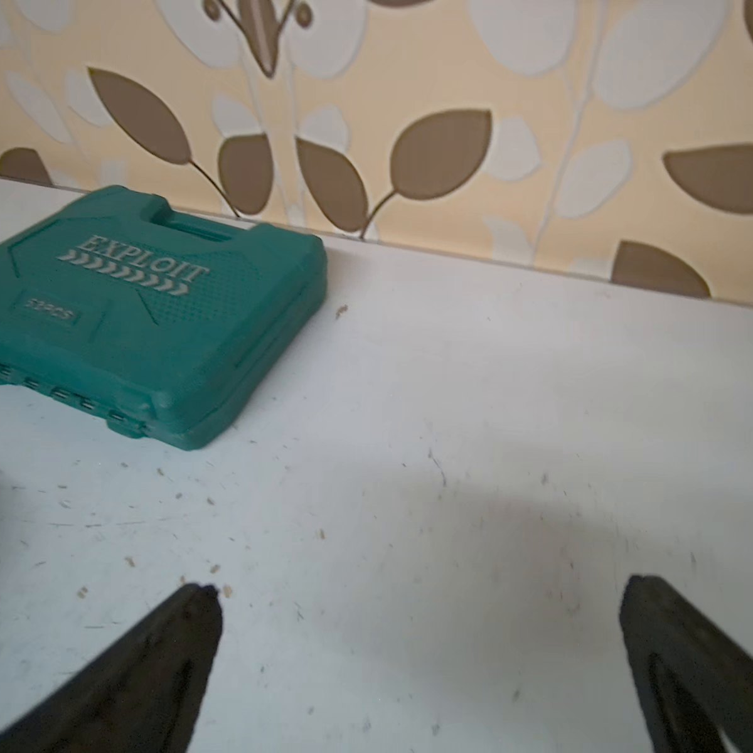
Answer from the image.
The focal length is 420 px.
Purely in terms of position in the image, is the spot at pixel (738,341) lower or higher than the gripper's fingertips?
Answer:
higher
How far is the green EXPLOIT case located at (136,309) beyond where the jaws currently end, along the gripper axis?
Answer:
21.9 centimeters
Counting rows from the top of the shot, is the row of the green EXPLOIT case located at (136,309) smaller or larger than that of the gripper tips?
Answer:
smaller
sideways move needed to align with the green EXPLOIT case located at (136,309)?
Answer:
19.6 centimeters to the left
